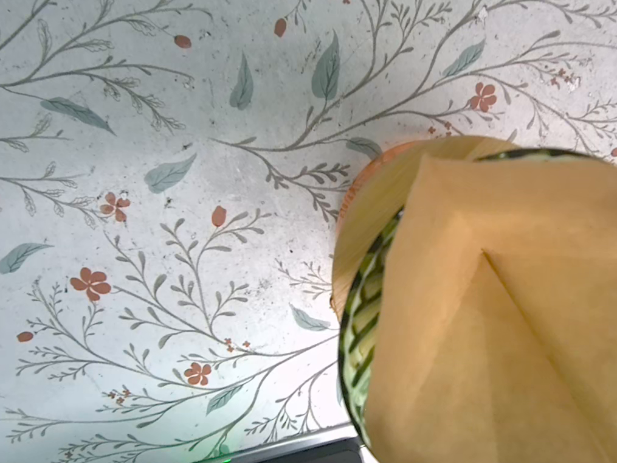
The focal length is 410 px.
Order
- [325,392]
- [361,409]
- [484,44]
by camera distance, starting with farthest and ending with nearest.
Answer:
[325,392], [484,44], [361,409]

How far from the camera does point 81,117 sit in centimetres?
24.7

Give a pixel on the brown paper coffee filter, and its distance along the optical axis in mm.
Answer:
(538, 370), 114 mm

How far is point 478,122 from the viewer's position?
22.8cm

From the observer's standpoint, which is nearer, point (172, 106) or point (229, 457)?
point (172, 106)

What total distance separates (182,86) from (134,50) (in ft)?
0.085

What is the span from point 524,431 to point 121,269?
23.2cm

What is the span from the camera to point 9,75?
245 mm

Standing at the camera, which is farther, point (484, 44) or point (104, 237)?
point (104, 237)

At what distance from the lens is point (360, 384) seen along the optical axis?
0.323 ft

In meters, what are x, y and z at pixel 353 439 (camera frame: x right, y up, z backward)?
(0.032, -0.138, -0.280)

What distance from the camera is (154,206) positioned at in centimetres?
25.4

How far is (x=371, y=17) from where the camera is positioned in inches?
8.77

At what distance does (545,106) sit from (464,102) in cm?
5.0

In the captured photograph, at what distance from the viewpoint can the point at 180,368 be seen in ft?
0.904

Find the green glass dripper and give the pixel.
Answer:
(366, 302)

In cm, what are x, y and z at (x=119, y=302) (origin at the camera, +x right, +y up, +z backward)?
(-10.7, -4.0, -26.8)

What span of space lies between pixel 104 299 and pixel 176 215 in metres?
0.065

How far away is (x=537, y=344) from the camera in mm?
119
